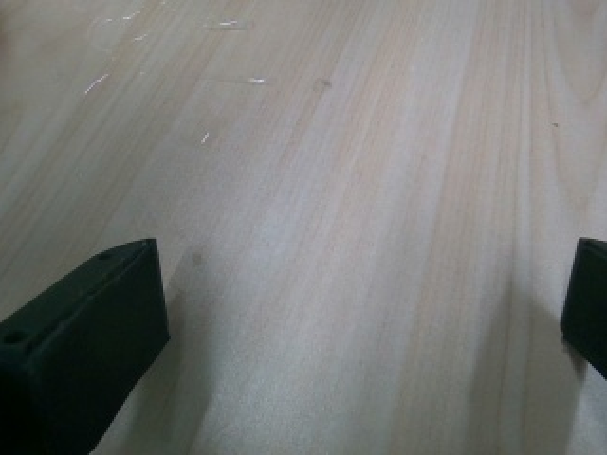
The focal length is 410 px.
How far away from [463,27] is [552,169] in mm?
63

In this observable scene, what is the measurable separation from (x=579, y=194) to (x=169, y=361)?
11.6 centimetres

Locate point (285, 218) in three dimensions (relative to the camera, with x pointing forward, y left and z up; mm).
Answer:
(111, 5, 2)

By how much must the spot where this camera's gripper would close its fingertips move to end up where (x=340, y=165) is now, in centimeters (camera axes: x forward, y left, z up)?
(1.0, -0.1, 1.3)

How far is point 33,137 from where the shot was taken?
12.5cm

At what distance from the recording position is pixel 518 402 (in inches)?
3.48

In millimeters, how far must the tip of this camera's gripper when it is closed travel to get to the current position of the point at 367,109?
39

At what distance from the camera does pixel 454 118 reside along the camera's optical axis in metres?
0.125

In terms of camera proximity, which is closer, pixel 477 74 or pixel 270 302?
pixel 270 302

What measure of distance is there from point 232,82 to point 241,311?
75 mm

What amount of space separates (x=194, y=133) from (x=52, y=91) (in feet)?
0.164

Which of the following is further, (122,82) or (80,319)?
(122,82)

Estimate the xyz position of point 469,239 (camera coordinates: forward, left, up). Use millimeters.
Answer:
(106, -44, -3)

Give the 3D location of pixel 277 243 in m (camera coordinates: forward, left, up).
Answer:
(0.107, 0.007, -0.004)

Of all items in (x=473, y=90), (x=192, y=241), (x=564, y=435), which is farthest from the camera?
(x=473, y=90)

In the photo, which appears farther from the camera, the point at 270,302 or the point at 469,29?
the point at 469,29

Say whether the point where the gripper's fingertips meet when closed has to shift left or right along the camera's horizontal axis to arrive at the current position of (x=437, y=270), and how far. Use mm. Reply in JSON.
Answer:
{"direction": "right", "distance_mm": 24}

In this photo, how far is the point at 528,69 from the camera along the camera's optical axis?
0.133 m

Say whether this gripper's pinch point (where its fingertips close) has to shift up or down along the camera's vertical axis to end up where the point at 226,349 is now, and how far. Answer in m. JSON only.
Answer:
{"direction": "down", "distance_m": 0.033}

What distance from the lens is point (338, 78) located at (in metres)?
0.133

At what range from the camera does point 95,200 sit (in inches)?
4.51

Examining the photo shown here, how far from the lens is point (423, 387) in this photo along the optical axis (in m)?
0.090

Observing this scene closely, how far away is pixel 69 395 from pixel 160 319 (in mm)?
23

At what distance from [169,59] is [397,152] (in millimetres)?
81

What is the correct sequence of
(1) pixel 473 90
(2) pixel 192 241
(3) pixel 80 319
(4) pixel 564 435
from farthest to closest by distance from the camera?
(1) pixel 473 90 → (2) pixel 192 241 → (4) pixel 564 435 → (3) pixel 80 319

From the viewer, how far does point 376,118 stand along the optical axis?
4.92 inches

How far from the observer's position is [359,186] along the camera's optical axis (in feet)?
0.375
